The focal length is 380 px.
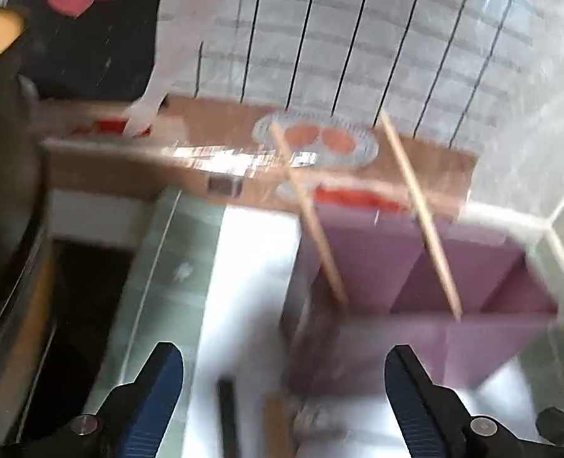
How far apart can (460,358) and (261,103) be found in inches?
10.23

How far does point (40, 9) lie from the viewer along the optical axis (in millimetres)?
252

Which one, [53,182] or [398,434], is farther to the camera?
[53,182]

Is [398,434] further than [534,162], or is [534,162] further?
[534,162]

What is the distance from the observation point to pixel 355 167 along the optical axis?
36.4cm

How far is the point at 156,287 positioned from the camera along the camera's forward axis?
29.0cm

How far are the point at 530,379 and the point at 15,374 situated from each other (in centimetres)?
39.3

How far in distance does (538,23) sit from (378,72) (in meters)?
0.163

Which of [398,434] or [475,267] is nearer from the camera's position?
[398,434]

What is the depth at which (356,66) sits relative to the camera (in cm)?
29.8

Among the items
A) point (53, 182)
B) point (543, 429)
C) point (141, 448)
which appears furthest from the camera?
point (53, 182)

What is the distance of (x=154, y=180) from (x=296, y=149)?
0.467 ft

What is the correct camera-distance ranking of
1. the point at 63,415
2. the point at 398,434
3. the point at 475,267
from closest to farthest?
1. the point at 63,415
2. the point at 398,434
3. the point at 475,267

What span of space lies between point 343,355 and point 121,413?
15.9 centimetres

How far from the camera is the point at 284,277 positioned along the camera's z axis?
0.335m

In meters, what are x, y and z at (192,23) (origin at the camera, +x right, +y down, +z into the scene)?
(-0.073, -0.168, 0.275)

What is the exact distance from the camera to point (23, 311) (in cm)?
11.0

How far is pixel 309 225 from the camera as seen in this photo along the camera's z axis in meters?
0.234

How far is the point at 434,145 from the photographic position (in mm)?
344

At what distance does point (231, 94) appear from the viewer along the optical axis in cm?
32.0

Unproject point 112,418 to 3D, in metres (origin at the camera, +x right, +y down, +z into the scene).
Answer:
(-0.039, 0.043, 0.074)

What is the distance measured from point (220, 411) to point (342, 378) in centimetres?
8.5

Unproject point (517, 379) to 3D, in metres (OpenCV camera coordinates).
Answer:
(0.220, 0.139, 0.290)
